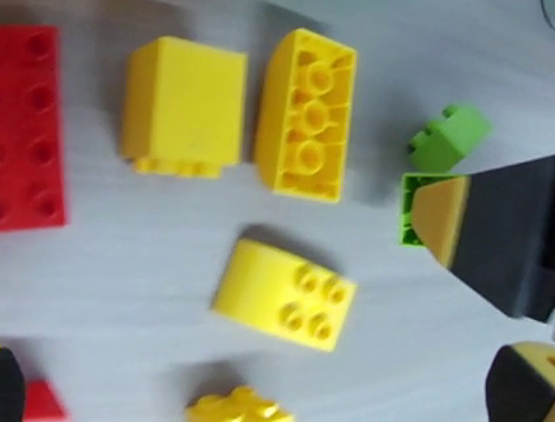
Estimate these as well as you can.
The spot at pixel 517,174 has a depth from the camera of 7.2 inches.
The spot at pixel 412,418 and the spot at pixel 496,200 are 6.6 inches apart.
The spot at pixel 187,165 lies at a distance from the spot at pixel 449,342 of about 8.4 inches.
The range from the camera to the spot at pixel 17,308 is 6.8 inches.
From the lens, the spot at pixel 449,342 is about 12.4 inches away.
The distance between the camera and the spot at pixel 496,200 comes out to 7.4 inches.
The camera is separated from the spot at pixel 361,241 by 10.5 inches.
